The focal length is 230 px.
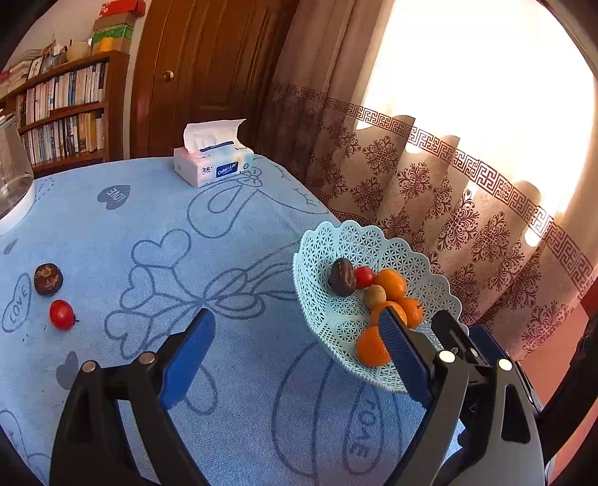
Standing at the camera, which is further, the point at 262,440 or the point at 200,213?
the point at 200,213

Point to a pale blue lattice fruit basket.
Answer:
[336, 239]

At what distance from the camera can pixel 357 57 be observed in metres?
0.693

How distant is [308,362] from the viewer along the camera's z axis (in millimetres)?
187

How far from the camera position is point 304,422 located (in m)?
0.143

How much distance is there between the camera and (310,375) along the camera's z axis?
17.8 centimetres

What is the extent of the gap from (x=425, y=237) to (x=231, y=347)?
0.562 metres

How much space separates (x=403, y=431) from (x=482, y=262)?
50.2 cm

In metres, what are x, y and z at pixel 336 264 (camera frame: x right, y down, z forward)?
(0.042, 0.019, 0.243)

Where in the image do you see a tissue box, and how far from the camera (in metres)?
(213,165), 0.347 metres

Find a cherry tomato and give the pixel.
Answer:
(62, 315)

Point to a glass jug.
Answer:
(11, 175)

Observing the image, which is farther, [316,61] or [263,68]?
[263,68]

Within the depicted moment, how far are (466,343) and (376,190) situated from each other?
76.2cm

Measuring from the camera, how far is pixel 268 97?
3.190 feet

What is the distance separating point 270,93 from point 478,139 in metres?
0.960

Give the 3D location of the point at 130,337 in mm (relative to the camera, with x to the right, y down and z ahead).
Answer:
(-145, 80, 151)

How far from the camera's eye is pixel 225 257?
0.255 m

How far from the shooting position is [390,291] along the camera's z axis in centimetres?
25.0

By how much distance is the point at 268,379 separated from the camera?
6.54 inches

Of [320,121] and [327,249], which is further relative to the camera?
[320,121]
